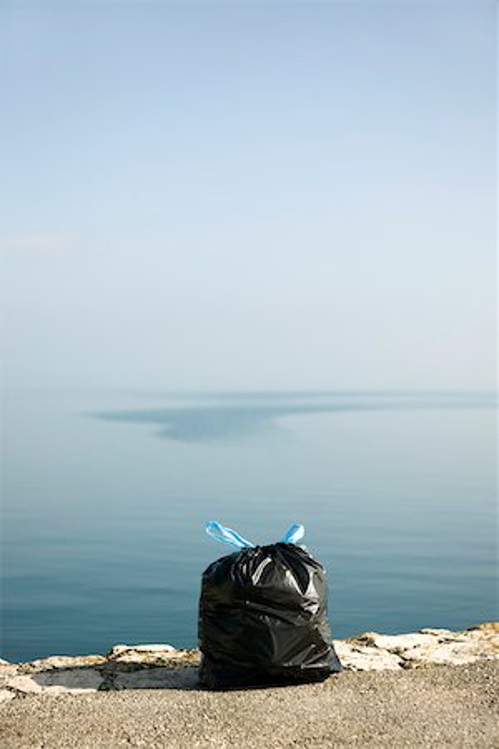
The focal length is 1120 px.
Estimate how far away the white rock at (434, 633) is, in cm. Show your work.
Edges: (418, 630), (454, 633)
Real size ≈ 18.0 cm
Size in pixels = √((454 - 418)² + (633 - 630)²) = 36 px
Depth = focal length × real size / size in pixels = 1120 × 18.0 / 36 = 560.0 cm
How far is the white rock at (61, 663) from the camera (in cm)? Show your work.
Edges: (26, 666), (106, 658)
Real size ≈ 37.0 cm
Size in pixels = √((106 - 26)² + (666 - 658)²) = 80 px
Depth = focal length × real size / size in pixels = 1120 × 37.0 / 80 = 518.0 cm
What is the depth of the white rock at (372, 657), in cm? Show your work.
Edges: (335, 649), (402, 662)
Real size ≈ 31.0 cm
Size in pixels = √((402 - 335)² + (662 - 649)²) = 68 px
Depth = focal length × real size / size in pixels = 1120 × 31.0 / 68 = 510.6 cm
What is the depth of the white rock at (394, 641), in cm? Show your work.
Edges: (357, 642), (431, 641)
Real size ≈ 36.0 cm
Size in pixels = √((431 - 357)² + (642 - 641)²) = 74 px
Depth = focal length × real size / size in pixels = 1120 × 36.0 / 74 = 544.9 cm
